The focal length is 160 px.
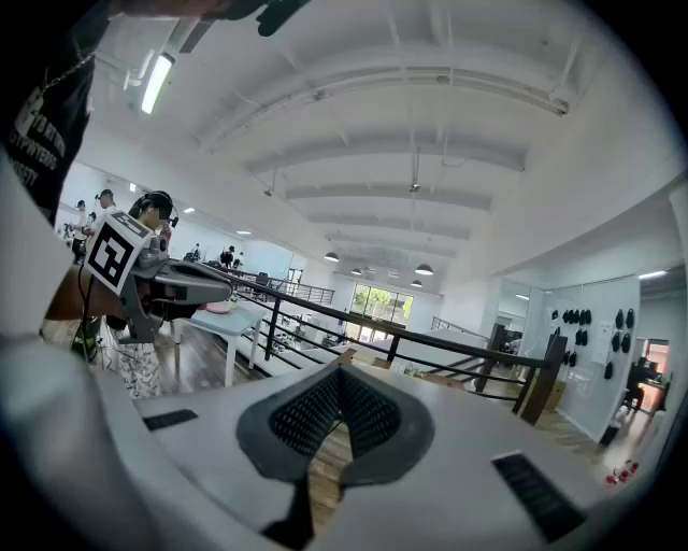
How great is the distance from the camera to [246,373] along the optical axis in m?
1.590

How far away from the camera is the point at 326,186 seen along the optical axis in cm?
405.6

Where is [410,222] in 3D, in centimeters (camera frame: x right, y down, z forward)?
(210.1, -190.1, 478.3)

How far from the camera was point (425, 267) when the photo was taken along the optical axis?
14.158 ft

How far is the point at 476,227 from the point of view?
352.2 centimetres

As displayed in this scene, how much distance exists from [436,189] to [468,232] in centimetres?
208.5

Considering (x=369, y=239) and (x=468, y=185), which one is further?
(x=369, y=239)

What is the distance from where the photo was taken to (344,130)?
2099 mm

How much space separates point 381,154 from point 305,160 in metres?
1.486

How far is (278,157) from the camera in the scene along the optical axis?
295.1 cm

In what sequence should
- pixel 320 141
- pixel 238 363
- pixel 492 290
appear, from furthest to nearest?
1. pixel 492 290
2. pixel 320 141
3. pixel 238 363

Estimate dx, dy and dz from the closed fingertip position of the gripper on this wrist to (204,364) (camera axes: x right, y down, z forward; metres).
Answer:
(-1.647, 0.924, 1.348)

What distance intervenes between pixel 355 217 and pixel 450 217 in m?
3.021

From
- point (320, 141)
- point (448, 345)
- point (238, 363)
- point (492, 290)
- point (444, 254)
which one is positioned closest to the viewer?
point (448, 345)

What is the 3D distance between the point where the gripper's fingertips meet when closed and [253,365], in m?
2.165

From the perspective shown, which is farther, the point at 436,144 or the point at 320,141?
the point at 320,141

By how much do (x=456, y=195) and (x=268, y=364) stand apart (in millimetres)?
4680

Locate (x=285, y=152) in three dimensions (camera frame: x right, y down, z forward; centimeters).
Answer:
(-122.9, -272.5, 277.1)

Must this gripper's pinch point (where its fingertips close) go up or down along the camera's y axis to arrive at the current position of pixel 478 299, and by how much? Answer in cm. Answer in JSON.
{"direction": "down", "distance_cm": 37.8}

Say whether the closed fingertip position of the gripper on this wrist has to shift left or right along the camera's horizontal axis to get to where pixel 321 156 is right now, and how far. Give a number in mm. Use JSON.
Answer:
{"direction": "left", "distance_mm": 408}

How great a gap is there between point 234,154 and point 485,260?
20.635ft

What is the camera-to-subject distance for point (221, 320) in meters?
1.144

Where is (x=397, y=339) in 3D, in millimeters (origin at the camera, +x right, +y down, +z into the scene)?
(470, 508, 1354)

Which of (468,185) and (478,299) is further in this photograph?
(478,299)

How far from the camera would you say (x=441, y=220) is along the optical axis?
158.79 inches

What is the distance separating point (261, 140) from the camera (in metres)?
2.440

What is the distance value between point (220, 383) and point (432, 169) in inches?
177.22
